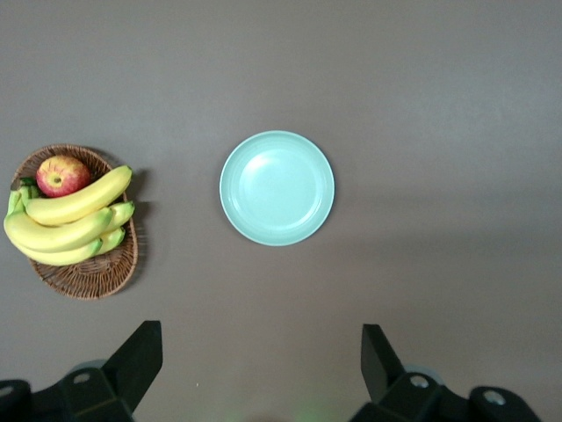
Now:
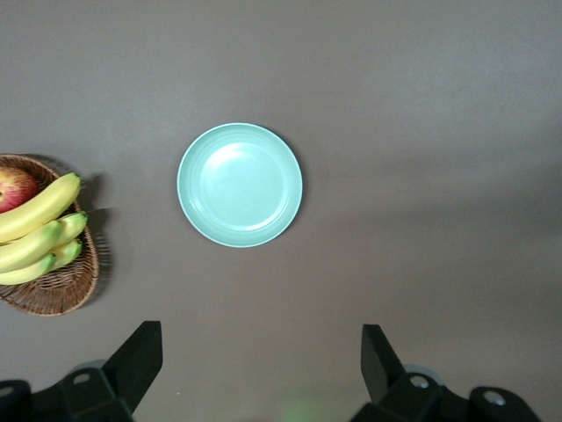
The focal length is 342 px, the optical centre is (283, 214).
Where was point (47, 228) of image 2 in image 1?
[101, 213]
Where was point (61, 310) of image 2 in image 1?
[98, 295]
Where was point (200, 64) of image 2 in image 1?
[250, 77]
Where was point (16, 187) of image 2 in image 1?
[74, 175]
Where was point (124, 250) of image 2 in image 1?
[161, 241]
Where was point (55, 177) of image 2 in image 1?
[109, 168]
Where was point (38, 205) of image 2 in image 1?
[94, 192]
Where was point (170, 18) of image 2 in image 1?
[227, 35]
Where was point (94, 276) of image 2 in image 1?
[133, 264]
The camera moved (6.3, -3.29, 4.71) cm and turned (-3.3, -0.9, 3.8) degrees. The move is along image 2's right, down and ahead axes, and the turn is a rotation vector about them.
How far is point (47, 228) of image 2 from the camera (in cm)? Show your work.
Match in image 1: (101, 213)
Lens distortion: small
Without the rotation = (101, 213) rotated by (3.3, 0.9, -3.8) degrees = (107, 205)
Shift in x = 107 - 47 = 60 px
Pixels from centre = 107 - 283 = -176 px
Depth = (focal length × move right - pixels from centre × move ahead) / shift = (342 × 6.3 - (-176) × 4.71) / 60 = (2154.6 - (-828.96)) / 60 = 2983.56 / 60 = 49.7 cm
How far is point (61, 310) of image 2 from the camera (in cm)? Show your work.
Match in image 1: (98, 295)
Lens distortion: small
Without the rotation = (98, 295) rotated by (3.3, 0.9, -3.8) degrees = (112, 285)
Shift in x = 112 - 61 = 51 px
Pixels from centre = 112 - 283 = -171 px
Depth = (focal length × move right - pixels from centre × move ahead) / shift = (342 × 6.3 - (-171) × 4.71) / 51 = (2154.6 - (-805.41)) / 51 = 2960.01 / 51 = 58.0 cm
